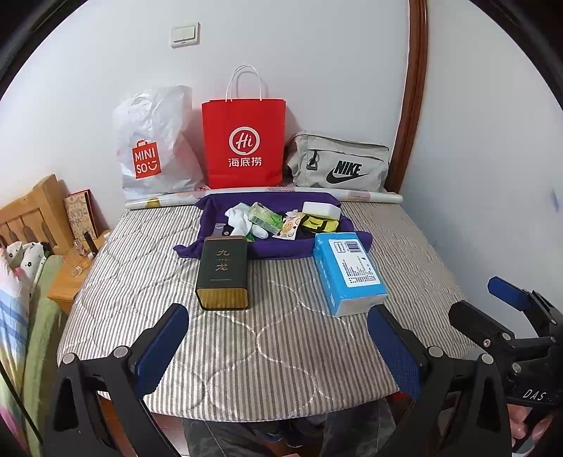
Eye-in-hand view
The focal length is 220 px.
- Depth estimate for the red bag, please. (Use "none" if it's out of view.)
- 21.7 inches
- Measure the straight-line distance from point column 181, row 291 to the purple cloth at pixel column 278, row 246. (Use "none" if it's out of view.)
- 8.1 inches
- In this picture, how far from the camera is point column 231, row 62?
- 18.7 inches
- Please report the distance between the lens and the green packet. (Use "none" if it's out of view.)
- 18.4 inches
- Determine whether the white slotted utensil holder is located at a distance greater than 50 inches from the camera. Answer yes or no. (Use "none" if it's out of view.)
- none
- Work out whether point column 135, row 122 or point column 223, row 264 is the more distant one.
- point column 135, row 122
